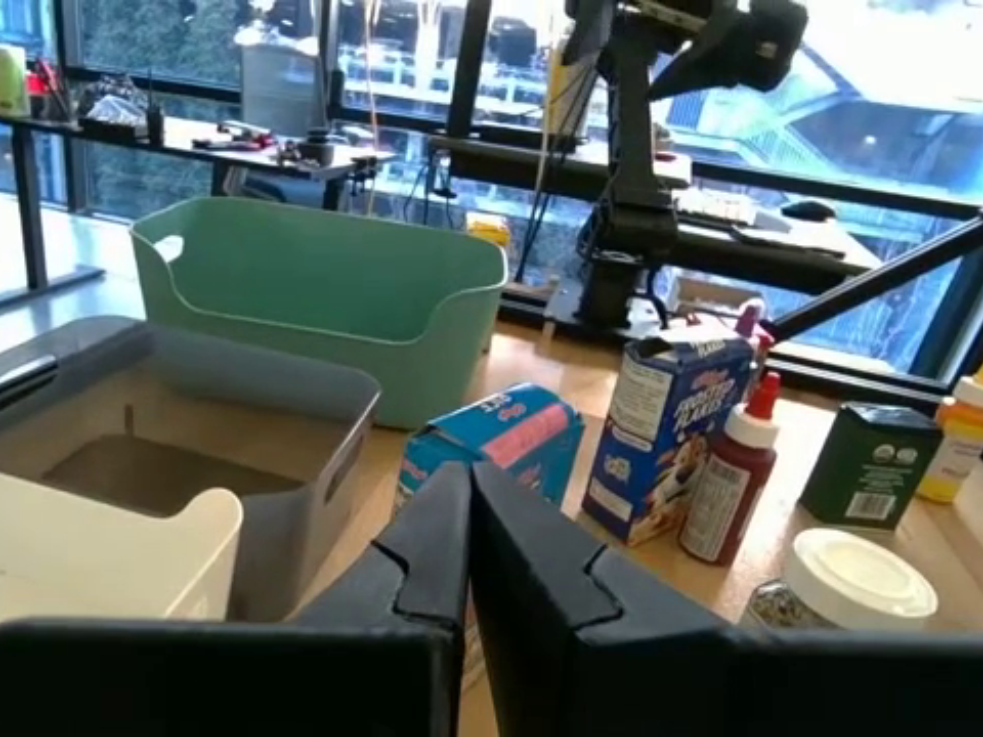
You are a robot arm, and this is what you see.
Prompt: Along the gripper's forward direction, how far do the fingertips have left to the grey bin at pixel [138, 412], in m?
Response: 0.309 m

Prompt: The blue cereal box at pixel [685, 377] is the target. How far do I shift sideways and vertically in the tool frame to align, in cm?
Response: right by 14.4 cm, down by 6.9 cm

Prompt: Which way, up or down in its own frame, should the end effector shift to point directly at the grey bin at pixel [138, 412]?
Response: down

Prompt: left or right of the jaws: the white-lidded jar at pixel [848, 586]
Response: right

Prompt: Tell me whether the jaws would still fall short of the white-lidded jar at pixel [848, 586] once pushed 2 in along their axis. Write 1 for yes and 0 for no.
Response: 1

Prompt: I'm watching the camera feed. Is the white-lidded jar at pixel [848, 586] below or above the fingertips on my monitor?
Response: below

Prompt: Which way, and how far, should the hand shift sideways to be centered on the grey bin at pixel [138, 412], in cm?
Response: left by 18.7 cm

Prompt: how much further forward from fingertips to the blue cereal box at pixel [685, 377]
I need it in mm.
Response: 244 mm

